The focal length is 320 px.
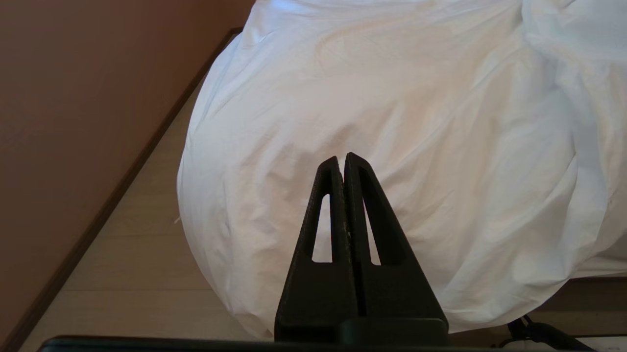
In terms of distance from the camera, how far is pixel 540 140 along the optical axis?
302 millimetres

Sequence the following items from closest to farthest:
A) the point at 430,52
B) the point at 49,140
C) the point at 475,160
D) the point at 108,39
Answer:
the point at 475,160
the point at 430,52
the point at 49,140
the point at 108,39

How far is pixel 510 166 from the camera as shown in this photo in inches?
12.37

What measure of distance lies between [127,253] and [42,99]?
22.03 inches

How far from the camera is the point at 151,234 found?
1.13 metres

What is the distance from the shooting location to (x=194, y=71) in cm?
191.1

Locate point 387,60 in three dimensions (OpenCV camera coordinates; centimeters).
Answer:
(9.6, -15.6, 41.5)

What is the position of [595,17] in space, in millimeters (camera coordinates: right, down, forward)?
(315, -182, 354)

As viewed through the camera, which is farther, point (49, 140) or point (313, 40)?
point (49, 140)

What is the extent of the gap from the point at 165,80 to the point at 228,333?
4.351 ft

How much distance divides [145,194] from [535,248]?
4.313 feet

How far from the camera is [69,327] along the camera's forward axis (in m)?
0.94

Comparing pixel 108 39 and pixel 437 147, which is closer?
pixel 437 147

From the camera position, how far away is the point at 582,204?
0.828 ft

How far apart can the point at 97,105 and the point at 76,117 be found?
0.368 ft

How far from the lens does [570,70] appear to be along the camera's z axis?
292mm

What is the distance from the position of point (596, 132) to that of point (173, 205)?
48.08 inches

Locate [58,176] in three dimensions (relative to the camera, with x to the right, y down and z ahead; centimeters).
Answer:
(-84.5, -1.1, 104.8)

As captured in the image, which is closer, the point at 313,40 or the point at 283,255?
the point at 283,255

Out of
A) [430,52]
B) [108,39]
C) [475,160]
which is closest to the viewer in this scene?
[475,160]

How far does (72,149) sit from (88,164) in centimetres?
8.2

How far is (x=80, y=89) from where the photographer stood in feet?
3.73

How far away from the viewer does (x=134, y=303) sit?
95.4cm
